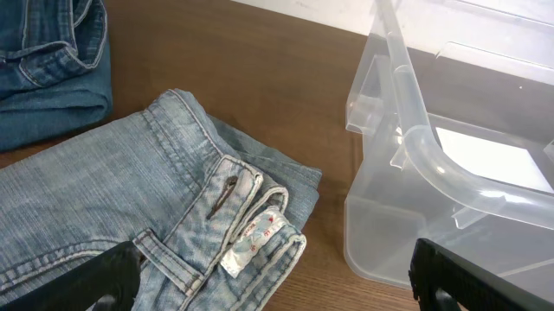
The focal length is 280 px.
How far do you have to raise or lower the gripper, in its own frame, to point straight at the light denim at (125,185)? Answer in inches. down 1.2 inches
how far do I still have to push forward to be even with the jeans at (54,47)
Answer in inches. 7.0 inches
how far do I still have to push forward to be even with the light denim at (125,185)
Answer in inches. 3.6 inches
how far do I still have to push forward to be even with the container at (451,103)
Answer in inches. 11.5 inches
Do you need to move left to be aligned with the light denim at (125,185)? yes
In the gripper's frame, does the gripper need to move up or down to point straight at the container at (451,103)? down
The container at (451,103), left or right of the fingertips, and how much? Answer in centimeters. right 22.9 centimeters
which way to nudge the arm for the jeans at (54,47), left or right left
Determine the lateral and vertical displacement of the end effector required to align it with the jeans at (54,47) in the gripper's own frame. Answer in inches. left 7.3 inches, then up 2.0 inches
